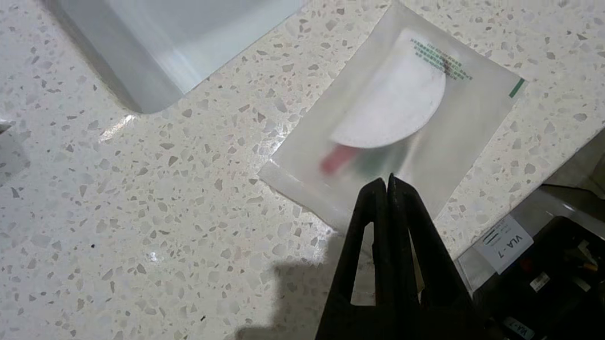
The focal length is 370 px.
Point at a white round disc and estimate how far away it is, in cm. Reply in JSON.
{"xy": [402, 108], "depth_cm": 15.9}
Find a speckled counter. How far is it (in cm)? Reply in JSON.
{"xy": [132, 239], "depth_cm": 15.1}
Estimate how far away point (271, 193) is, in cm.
15.4
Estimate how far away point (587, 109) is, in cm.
15.8
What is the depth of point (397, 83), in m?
0.16
